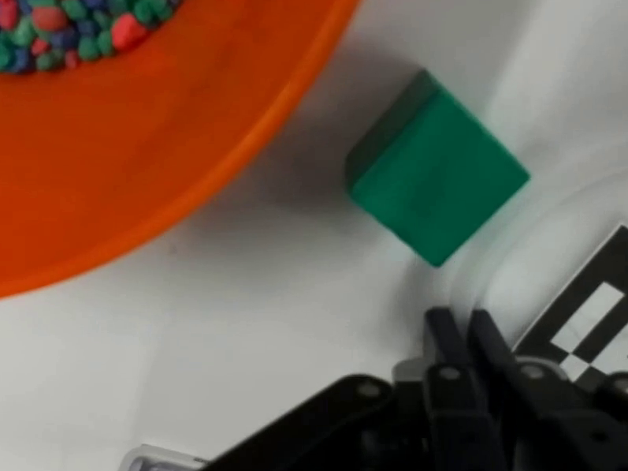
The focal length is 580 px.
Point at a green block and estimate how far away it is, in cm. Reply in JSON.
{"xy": [435, 173], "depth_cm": 12.2}
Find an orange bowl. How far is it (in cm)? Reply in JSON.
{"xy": [25, 173], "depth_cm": 11.5}
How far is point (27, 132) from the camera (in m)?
0.123
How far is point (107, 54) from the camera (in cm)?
12.8
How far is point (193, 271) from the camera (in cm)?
16.7
